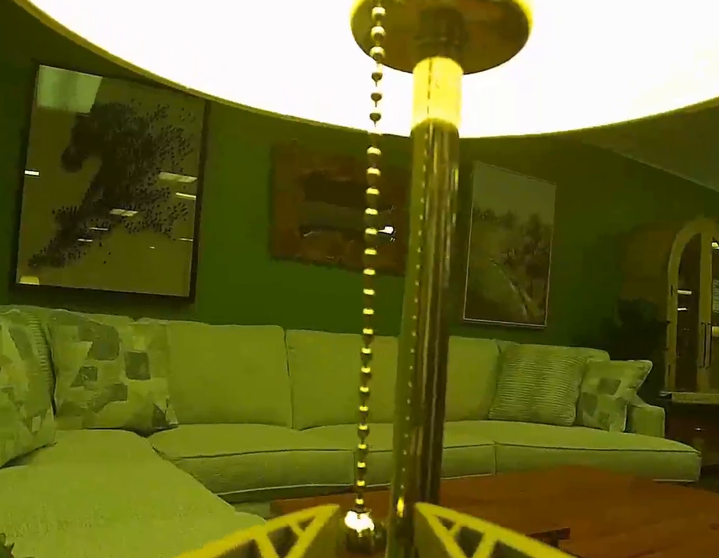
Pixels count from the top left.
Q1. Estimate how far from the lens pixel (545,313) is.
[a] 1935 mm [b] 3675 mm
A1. b

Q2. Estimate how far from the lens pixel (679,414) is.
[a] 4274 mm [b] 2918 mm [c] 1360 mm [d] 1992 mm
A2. b

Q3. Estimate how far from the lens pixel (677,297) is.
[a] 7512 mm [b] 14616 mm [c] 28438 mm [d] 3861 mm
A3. d

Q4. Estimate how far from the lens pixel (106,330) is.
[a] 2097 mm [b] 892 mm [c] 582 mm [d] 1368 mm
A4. a

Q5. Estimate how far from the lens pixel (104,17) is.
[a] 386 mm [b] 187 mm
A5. b

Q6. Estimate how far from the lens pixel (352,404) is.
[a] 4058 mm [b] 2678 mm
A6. b

